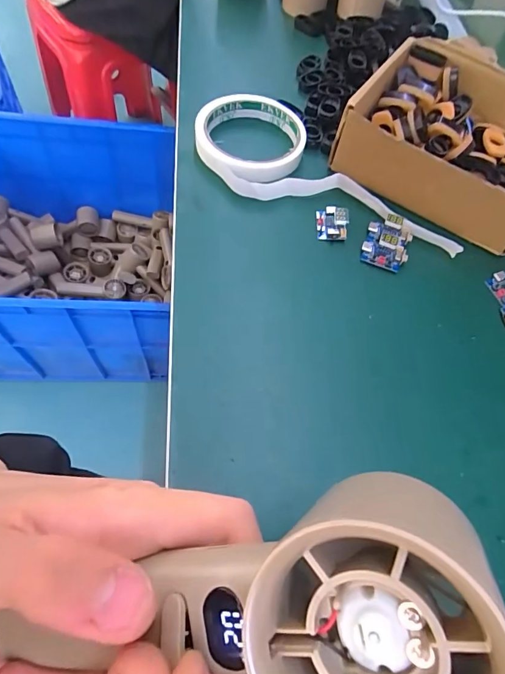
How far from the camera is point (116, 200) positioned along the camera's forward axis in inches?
40.81

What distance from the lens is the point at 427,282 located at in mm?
302

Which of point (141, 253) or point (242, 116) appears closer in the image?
point (242, 116)

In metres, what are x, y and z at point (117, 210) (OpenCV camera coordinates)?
(-0.348, -0.329, 1.063)

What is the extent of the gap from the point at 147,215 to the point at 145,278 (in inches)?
7.40

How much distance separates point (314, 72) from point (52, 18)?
2.489ft

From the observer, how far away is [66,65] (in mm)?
929

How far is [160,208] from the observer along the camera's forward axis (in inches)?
41.48

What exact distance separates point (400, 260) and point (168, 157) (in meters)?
0.792

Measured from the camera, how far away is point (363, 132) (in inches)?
12.01

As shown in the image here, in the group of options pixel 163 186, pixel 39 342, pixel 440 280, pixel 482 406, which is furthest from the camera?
pixel 163 186

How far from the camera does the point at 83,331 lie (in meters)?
0.793

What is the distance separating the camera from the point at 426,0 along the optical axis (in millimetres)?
467

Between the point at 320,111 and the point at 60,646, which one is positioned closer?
the point at 60,646

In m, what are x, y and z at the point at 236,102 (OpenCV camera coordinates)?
(-0.013, -0.204, 0.356)

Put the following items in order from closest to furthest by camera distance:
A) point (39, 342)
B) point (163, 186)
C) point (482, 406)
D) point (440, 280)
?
point (482, 406) → point (440, 280) → point (39, 342) → point (163, 186)

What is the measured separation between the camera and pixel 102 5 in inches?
30.85

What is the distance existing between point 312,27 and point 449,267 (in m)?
0.326

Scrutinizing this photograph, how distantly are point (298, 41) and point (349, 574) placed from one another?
1.717 ft

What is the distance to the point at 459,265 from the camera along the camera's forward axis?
0.315 m

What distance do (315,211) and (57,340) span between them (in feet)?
2.138

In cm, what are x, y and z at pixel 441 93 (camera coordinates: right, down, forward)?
(17.0, -21.8, 36.2)

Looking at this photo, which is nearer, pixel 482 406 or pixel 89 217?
pixel 482 406
